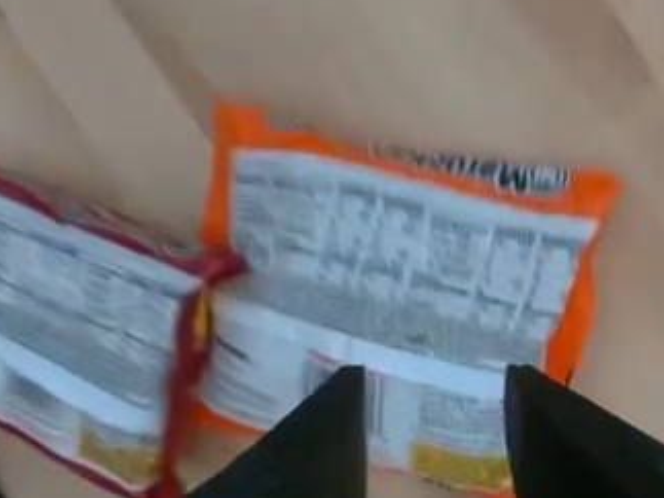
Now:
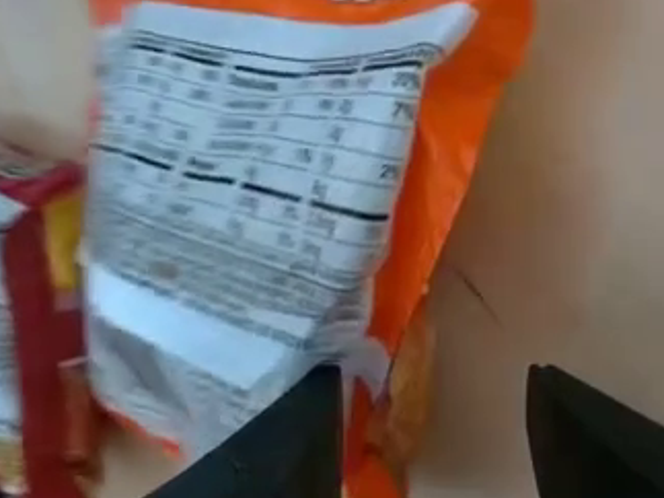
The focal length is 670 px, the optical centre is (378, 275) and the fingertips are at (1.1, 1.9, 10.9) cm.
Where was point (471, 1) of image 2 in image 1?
[597, 217]
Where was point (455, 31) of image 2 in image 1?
[592, 234]
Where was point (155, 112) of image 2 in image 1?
[377, 239]
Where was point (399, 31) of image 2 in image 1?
[555, 223]
